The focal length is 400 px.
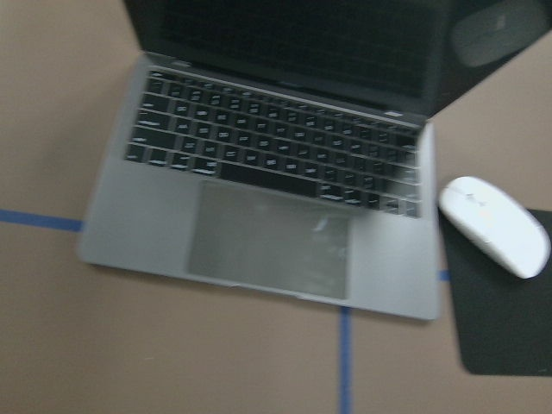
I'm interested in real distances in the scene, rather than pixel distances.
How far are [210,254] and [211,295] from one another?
3.3cm

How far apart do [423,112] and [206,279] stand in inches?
10.67

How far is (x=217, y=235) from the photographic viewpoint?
0.340 meters

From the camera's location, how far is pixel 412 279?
36.0 cm

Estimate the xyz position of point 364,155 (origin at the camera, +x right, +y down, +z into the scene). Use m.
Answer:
(0.088, -0.053, 0.397)

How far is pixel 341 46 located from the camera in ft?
1.086

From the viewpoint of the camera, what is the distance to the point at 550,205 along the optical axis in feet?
1.393

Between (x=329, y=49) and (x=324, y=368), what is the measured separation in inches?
10.37

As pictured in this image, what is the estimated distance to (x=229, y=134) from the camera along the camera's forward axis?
0.377m

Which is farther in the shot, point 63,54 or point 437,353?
point 63,54

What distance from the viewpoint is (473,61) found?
32.0 cm

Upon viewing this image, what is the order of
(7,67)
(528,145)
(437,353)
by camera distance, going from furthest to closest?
(528,145)
(7,67)
(437,353)

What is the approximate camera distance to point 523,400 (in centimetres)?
34.2

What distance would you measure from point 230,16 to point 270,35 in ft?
0.116

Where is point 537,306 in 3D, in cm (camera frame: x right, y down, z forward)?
(24.8, 9.3, 37.7)

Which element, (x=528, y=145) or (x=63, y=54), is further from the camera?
(x=528, y=145)

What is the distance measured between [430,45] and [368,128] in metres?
0.111

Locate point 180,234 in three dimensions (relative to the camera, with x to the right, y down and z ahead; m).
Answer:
(-0.080, 0.021, 0.335)

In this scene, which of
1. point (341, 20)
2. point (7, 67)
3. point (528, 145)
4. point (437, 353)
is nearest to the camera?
point (341, 20)

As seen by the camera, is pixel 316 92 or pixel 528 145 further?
pixel 528 145

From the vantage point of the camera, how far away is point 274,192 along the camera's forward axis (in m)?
0.364

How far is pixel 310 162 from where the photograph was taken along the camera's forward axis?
38.2 cm

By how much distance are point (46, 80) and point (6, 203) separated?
12.3cm
